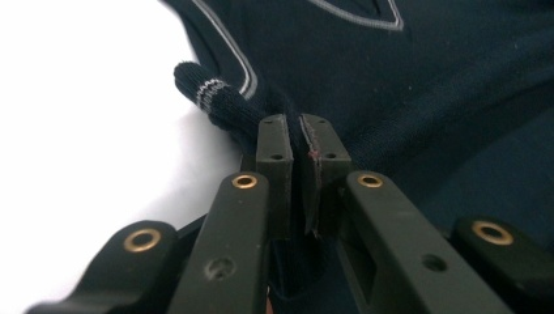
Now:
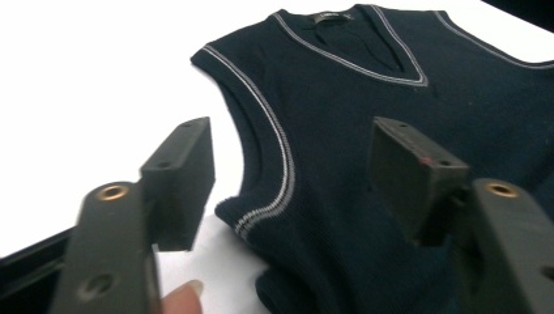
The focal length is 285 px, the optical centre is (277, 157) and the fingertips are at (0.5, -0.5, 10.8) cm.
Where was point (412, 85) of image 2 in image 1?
[386, 28]
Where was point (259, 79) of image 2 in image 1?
[224, 13]
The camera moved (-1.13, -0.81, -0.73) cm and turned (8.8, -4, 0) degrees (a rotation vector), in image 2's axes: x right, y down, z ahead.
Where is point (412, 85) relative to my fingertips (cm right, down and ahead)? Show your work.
In image 1: (386, 28)
Lens distortion: small
With the camera's turn undone = (386, 28) rotated by (-8.8, 4, 0) degrees = (403, 75)
Shift in y = 75 − 85 = -10 px
Pixels from centre = 75 − 157 = -82 px
Depth = (focal length × move down − pixels from centre × move ahead) / shift = (285 × (-0.81) − (-82) × (-0.73)) / (-10) = (-230.85 − 59.86) / (-10) = -290.71 / (-10) = 29.1 cm
Right of the camera = (x − centre x) × depth / focal length = (412 − 277) × 29.1 / 285 = 13.8 cm
Down from the camera = (y − centre y) × depth / focal length = (85 − 157) × 29.1 / 285 = -7.4 cm
Offset = (right, down, depth) − fingertips = (13.8, -7.4, 29.1) − (0.5, -0.5, 10.8) = (13.3, -6.9, 18.3) cm
Between the fingers? no
